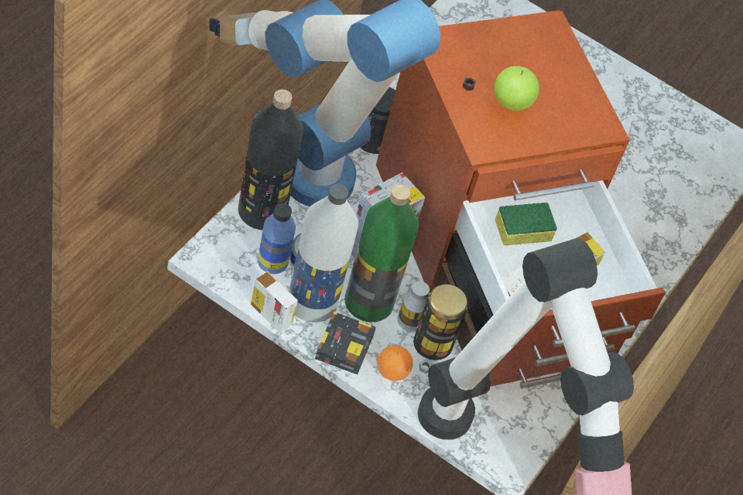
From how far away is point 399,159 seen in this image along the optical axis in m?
2.875

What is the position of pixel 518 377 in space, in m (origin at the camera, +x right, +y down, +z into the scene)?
(0.252, 0.223, 2.750)

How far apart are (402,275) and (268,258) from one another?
242 millimetres

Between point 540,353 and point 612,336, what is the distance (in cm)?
13.3

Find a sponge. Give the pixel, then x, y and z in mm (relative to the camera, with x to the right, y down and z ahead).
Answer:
[525,223], at (258, -39, 2687)

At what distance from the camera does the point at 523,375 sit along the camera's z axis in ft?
8.907

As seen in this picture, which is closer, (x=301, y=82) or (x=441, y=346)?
(x=441, y=346)

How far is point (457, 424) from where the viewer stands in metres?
2.656

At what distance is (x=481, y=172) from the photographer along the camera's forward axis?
257.0 centimetres

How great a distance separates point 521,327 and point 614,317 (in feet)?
1.107

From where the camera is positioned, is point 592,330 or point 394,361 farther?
point 394,361

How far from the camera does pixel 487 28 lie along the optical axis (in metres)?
2.751

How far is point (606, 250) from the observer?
8.957 feet

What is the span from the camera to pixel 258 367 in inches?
145.35

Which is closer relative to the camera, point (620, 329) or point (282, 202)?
point (620, 329)

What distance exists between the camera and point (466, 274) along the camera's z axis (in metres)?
2.699

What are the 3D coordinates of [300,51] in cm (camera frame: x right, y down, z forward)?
(-12.0, -33.2, 272.6)

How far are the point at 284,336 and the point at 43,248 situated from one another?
1226 millimetres
